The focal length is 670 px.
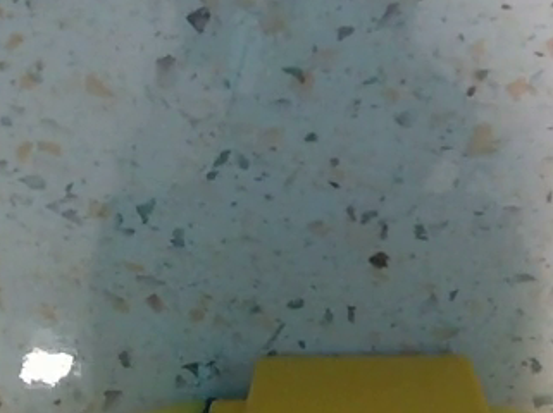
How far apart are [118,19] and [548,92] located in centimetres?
5.4

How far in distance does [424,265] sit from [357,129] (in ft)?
0.067

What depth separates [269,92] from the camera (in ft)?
0.274

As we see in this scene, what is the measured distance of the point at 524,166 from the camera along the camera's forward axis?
8.5 centimetres

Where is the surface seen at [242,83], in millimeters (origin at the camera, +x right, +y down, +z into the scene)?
(-4, -15, 83)

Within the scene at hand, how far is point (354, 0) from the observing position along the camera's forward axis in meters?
0.081

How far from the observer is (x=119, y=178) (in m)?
0.087

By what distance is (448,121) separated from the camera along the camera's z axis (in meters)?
0.084

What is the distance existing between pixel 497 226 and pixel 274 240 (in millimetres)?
29

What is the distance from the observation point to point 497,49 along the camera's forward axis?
3.21 inches

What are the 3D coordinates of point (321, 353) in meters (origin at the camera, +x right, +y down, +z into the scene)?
(0.006, 0.020, 0.092)

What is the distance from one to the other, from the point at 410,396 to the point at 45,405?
50 mm

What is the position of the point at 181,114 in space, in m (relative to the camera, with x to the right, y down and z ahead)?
(-0.012, -0.011, 0.085)

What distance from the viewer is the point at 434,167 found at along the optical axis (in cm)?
8.5

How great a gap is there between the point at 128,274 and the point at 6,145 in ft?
0.073

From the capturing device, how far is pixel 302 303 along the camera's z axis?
9.0 centimetres

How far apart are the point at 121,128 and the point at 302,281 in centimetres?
3.0

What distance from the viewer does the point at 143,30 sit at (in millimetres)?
82
